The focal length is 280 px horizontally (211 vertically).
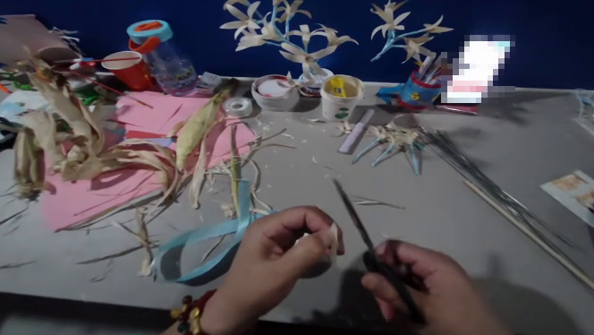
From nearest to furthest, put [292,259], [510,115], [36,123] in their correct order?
[292,259] → [36,123] → [510,115]

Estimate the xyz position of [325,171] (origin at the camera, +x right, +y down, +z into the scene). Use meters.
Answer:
(0.045, 0.005, 0.464)

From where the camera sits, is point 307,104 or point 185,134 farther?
point 307,104

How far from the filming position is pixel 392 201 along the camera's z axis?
0.44m

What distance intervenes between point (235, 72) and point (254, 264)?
0.49 m

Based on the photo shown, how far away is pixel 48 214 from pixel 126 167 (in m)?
0.13

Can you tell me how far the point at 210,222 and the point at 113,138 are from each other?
0.883ft

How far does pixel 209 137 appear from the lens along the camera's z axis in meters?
0.49

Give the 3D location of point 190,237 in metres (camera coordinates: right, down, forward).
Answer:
(-0.141, 0.116, 0.414)

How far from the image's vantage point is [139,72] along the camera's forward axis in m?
0.50

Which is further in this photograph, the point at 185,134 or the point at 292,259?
the point at 185,134

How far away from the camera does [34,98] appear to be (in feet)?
1.77

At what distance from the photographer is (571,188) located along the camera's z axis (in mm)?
450

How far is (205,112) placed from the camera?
19.19 inches

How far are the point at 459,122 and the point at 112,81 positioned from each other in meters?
0.71

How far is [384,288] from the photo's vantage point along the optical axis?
0.824 feet

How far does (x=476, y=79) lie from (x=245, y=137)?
1.517ft

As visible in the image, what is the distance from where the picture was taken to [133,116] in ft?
1.65

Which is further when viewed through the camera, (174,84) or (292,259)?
(174,84)

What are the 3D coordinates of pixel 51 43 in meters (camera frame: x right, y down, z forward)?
(-0.465, -0.303, 0.453)

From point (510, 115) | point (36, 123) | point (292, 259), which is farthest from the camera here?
point (510, 115)

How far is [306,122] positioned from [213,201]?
0.23 meters

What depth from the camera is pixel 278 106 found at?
0.51 m
